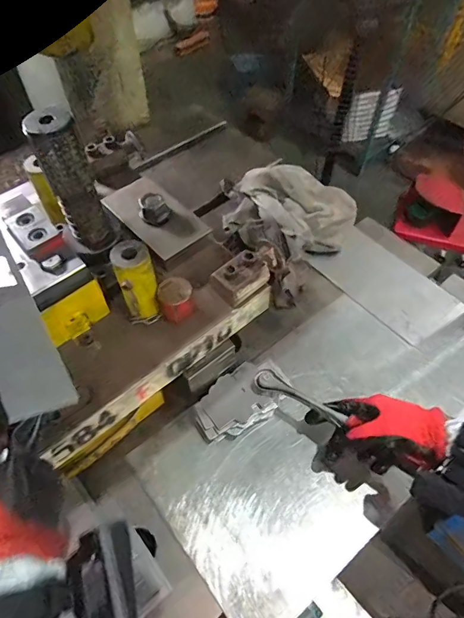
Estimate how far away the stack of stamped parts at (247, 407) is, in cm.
56.3
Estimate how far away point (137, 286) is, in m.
0.454
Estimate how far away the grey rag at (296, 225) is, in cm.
73.9
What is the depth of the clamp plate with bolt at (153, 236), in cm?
56.8
